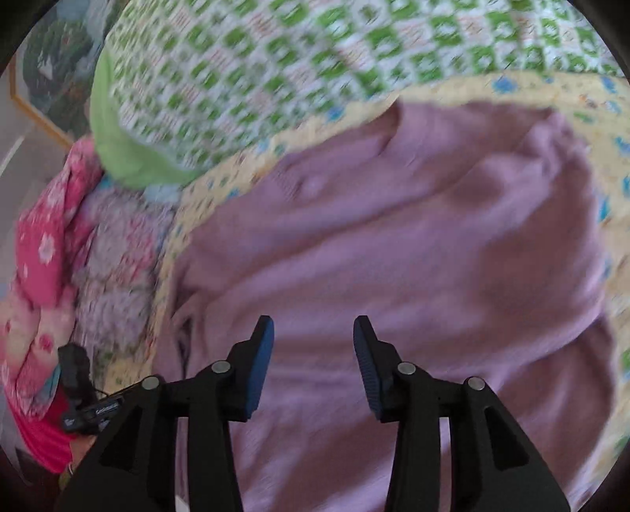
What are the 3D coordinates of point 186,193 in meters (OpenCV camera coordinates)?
(-0.295, -0.159, 0.503)

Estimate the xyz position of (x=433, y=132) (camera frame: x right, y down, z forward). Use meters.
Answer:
(0.115, -0.121, 0.185)

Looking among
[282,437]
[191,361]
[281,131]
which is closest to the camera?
[282,437]

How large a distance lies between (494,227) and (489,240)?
0.038 ft

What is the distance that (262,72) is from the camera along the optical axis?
25.1cm

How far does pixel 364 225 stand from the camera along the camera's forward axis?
0.22 metres

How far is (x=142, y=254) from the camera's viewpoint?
0.48m

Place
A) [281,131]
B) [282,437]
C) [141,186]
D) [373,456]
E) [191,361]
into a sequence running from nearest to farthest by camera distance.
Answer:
[373,456] → [282,437] → [191,361] → [281,131] → [141,186]

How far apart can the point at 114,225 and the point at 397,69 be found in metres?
0.69

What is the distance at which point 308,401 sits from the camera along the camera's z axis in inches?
7.27

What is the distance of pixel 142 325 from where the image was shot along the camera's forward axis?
45.5cm

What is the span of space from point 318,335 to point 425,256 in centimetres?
11.6

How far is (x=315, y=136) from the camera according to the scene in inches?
11.56

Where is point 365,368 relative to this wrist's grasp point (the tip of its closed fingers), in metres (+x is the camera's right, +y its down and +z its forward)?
(0.020, 0.006, -0.041)

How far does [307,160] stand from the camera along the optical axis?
257mm

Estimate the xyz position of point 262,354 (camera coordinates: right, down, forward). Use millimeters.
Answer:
(-20, 38, 92)

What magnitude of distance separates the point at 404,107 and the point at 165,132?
0.41 metres

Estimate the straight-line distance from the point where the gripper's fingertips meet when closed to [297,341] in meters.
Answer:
0.10

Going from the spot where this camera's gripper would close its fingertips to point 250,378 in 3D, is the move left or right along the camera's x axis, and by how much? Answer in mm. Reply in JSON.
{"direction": "left", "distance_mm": 22}

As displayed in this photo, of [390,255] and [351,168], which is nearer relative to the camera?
[390,255]

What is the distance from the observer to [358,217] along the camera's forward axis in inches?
8.67

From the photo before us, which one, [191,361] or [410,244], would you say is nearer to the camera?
[410,244]

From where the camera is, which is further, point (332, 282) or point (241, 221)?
point (241, 221)

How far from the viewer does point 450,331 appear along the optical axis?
0.504 ft

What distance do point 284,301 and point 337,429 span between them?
13.7cm

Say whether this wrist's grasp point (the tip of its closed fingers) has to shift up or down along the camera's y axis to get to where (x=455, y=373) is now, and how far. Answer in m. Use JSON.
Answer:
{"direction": "down", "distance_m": 0.044}

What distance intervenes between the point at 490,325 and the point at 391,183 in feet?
0.48
